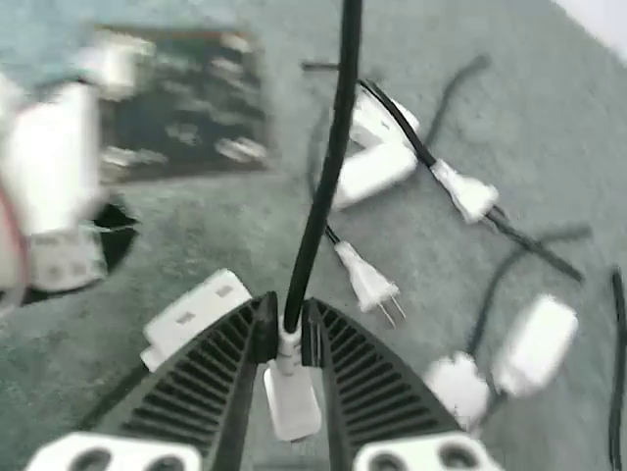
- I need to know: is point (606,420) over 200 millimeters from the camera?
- Yes
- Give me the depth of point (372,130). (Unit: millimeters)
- About 291 millimeters
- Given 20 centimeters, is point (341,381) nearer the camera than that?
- Yes
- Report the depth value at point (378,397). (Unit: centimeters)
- About 9.0 centimeters
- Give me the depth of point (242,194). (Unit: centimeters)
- About 25.8 centimeters
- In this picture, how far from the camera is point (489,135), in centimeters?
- About 29.5 centimeters
